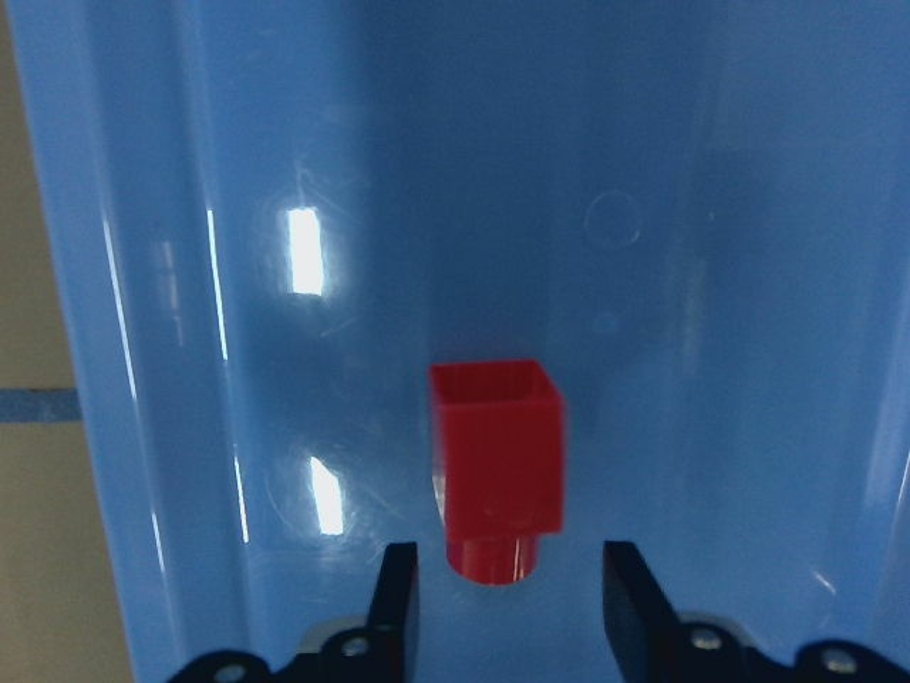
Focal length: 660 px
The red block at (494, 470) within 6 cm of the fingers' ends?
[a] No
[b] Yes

[b] Yes

